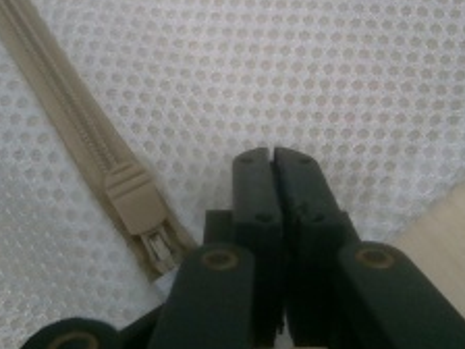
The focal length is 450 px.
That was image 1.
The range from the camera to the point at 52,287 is 99 mm.
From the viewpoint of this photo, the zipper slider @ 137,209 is 97 mm away.
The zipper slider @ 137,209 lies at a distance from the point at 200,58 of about 38 mm.
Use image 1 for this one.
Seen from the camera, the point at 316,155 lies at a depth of 99 mm.
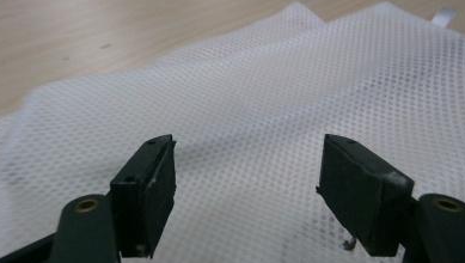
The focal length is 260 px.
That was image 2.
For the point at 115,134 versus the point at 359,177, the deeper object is the point at 115,134.
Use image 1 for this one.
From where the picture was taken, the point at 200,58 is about 107 mm away.
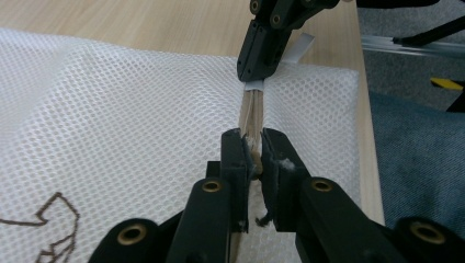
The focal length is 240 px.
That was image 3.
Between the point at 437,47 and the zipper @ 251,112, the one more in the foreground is the zipper @ 251,112.
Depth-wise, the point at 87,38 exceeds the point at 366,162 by 55 mm.
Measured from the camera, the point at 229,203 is 65 mm away.
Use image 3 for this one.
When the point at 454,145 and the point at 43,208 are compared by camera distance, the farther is the point at 454,145.
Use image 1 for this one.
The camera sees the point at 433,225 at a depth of 95 mm.
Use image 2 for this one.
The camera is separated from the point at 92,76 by 199 mm.
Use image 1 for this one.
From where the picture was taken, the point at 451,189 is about 95 mm away.
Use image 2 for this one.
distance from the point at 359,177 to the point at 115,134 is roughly 149 mm
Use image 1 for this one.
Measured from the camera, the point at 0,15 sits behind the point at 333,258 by 42 mm.
